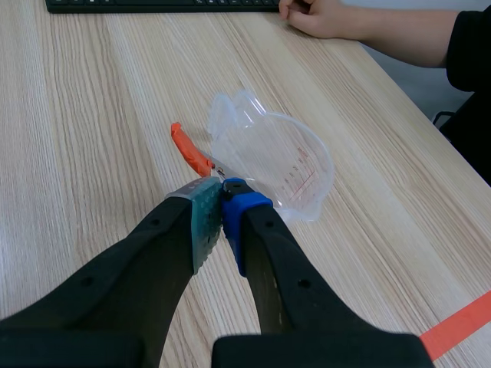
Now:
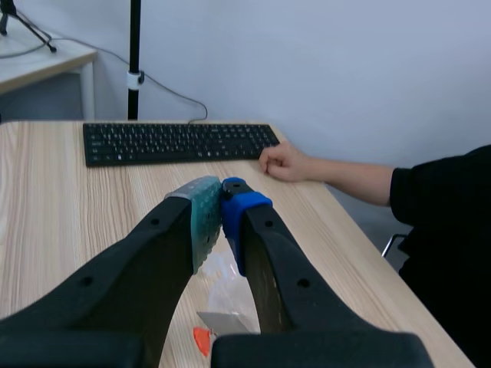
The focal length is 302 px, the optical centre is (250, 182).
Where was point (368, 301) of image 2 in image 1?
[416, 172]
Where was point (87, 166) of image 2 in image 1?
[50, 11]
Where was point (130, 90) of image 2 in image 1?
out of view
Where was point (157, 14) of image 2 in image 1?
out of view
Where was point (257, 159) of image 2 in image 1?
[275, 10]
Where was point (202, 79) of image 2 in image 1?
out of view
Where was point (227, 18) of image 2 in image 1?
out of view
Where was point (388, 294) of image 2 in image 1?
[440, 166]
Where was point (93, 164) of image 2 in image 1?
[58, 9]
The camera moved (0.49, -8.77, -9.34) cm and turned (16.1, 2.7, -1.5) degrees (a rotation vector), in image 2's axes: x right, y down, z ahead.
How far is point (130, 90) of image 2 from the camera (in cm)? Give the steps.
Same point in image 1: out of view, so can't triangulate
Depth by eye ≈ 66.6 cm
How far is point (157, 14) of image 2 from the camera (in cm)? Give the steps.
Same point in image 1: out of view, so can't triangulate
Depth by eye ≈ 72.4 cm
